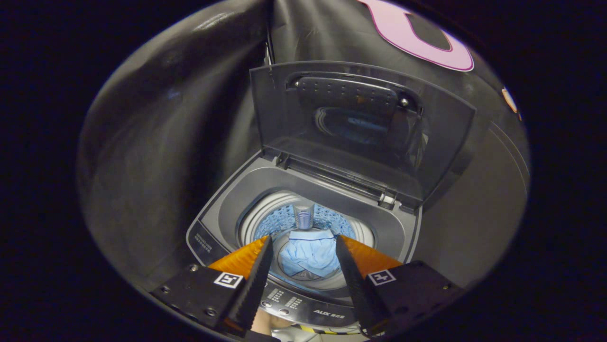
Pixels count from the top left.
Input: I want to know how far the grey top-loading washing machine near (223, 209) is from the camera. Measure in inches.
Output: 9.1 inches
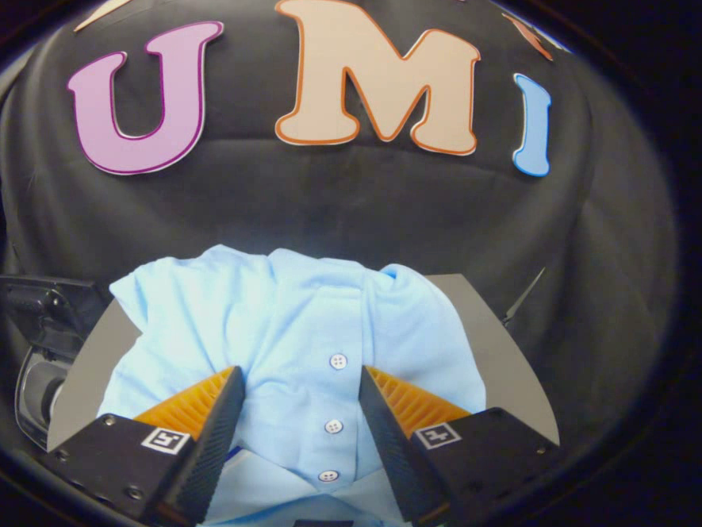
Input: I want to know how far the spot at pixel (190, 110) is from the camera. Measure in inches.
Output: 9.4 inches
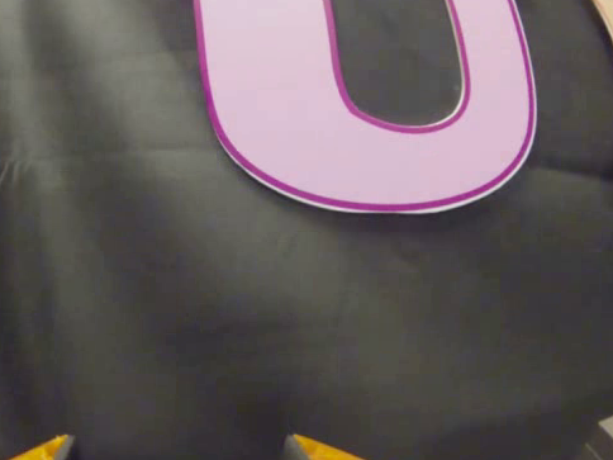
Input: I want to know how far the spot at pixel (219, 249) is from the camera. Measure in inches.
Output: 10.3 inches
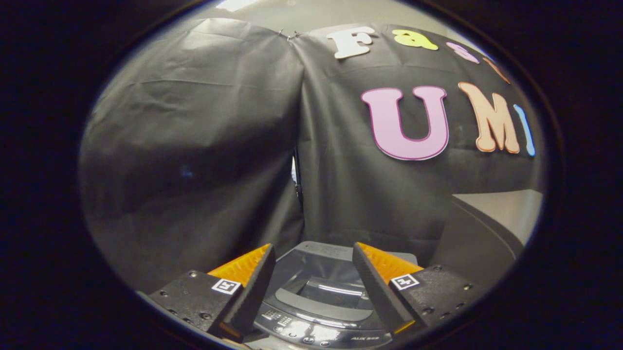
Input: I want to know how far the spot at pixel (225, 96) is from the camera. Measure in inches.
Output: 12.8 inches
